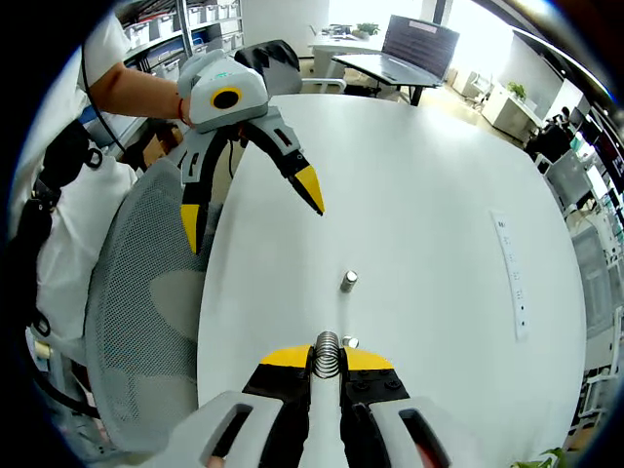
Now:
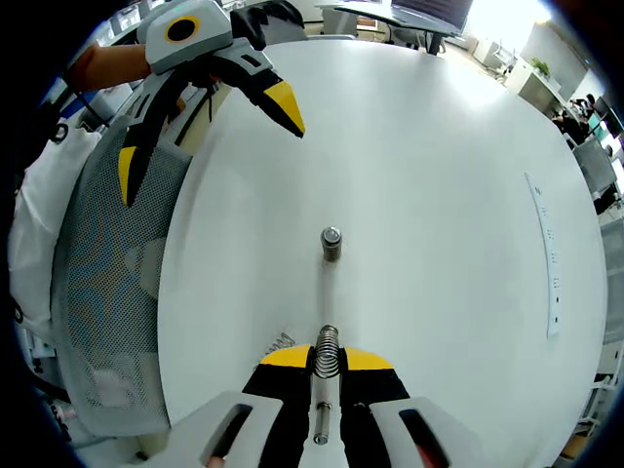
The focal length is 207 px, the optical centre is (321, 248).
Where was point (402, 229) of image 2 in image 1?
[389, 268]
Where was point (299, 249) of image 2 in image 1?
[319, 285]
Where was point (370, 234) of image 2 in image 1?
[367, 273]
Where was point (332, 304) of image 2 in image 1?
[345, 322]
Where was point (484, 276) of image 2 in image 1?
[451, 296]
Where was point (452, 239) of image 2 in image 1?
[426, 272]
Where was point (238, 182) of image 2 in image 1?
[267, 233]
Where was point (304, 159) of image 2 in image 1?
[318, 217]
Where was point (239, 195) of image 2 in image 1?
[269, 244]
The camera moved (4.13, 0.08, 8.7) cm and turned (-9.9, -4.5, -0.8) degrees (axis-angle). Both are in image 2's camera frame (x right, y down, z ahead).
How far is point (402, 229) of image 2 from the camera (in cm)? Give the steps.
Same point in image 1: (389, 268)
Lens distortion: small
With the camera's turn undone = (389, 268) rotated by (9.9, 4.5, 0.8) degrees = (407, 233)
Shift in x = 407 - 402 = 5 px, too small to triangulate
Estimated depth ~ 20.1 cm
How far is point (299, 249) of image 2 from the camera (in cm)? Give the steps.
Same point in image 1: (319, 285)
Lens distortion: small
With the camera's turn undone = (319, 285) rotated by (9.9, 4.5, 0.8) degrees = (335, 249)
Shift in x = 335 - 299 = 36 px
Pixels from centre = 335 - 321 = 14 px
Depth = (focal length * move right - pixels from centre * move ahead) / shift = (207 * 4.13 - 14 * 8.7) / 36 = (854.91 - 121.8) / 36 = 733.11 / 36 = 20.4 cm
